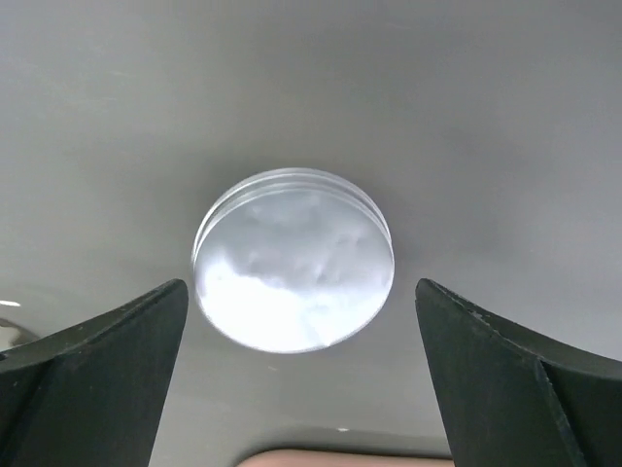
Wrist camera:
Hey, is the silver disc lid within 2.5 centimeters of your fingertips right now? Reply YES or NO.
YES

